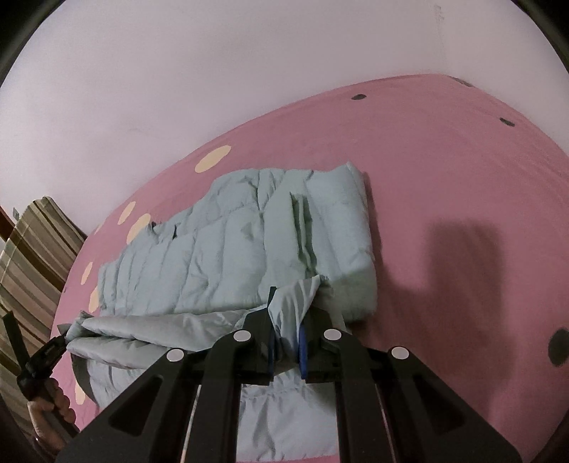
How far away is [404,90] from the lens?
1.198ft

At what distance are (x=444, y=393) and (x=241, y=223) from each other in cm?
24.1

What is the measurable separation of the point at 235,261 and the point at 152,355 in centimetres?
13.7

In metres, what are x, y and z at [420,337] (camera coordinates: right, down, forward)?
(0.101, 0.074, 0.130)

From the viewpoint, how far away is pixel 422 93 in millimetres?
336

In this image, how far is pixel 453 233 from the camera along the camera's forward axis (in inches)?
6.42

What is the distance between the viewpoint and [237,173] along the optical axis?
335 mm

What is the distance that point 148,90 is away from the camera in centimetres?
43.4

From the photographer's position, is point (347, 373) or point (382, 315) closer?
point (347, 373)

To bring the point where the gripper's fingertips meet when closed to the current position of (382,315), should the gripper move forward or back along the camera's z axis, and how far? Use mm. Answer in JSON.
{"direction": "forward", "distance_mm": 25}

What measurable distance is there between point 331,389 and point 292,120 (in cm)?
48.8

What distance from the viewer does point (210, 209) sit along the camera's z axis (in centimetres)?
31.0

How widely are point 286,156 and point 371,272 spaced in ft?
0.862

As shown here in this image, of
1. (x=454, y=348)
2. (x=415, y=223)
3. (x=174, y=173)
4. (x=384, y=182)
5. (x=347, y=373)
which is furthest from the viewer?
(x=174, y=173)

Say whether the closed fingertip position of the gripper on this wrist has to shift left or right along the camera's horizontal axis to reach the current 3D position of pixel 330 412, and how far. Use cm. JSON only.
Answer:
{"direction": "right", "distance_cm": 2.6}

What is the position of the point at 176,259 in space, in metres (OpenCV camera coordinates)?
(-0.145, 0.025, 0.260)

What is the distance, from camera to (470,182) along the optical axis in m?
0.181

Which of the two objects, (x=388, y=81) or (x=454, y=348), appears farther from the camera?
(x=388, y=81)

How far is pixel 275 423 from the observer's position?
114 millimetres

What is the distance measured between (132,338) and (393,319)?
10.72 inches

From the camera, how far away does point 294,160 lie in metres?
0.334

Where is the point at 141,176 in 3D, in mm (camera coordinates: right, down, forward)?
(-555, -241, 665)

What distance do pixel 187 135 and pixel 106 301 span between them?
0.527 m

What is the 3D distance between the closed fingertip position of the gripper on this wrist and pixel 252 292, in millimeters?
70

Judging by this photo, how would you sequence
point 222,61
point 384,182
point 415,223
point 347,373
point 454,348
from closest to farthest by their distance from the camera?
point 347,373, point 454,348, point 415,223, point 384,182, point 222,61

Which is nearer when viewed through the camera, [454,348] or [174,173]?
[454,348]

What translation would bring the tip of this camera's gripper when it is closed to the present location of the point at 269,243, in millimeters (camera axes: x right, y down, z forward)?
(-19, -33, 85)
